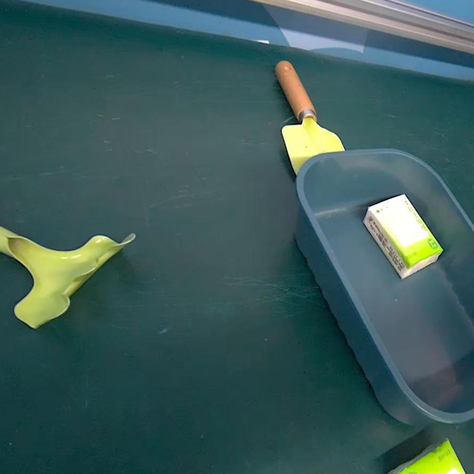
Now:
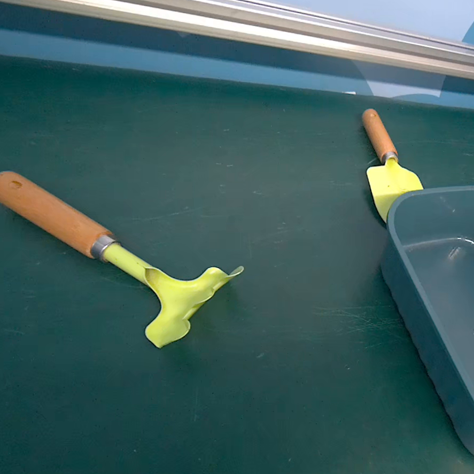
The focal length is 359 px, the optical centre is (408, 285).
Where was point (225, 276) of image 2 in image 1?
[115, 245]
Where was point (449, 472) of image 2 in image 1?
[371, 433]
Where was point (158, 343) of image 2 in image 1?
[32, 323]
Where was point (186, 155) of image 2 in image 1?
[56, 105]
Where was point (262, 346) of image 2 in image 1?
[165, 321]
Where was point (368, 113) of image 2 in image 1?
[282, 65]
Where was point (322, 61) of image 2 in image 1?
[226, 2]
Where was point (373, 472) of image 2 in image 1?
[294, 440]
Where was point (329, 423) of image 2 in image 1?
[245, 396]
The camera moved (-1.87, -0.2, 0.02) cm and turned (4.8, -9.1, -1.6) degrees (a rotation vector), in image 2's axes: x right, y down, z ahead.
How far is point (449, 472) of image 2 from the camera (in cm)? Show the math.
Same point in image 1: (371, 433)
Lens distortion: small, but non-square pixels can throw off triangulation
Depth by eye ≈ 27.2 cm
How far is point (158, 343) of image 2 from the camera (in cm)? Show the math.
Same point in image 1: (32, 323)
Lens distortion: small
Without the rotation = (32, 323) rotated by (-4.8, 9.1, 1.6) degrees = (131, 338)
Shift in x = 131 - 158 = -27 px
Pixels from centre = 131 - 408 = -277 px
Depth = (focal length · move right - pixels from centre · move ahead) / shift = (359 · (-1.87) - (-277) · 0.02) / (-27) = (-671.33 - (-5.54)) / (-27) = -665.79 / (-27) = 24.7 cm
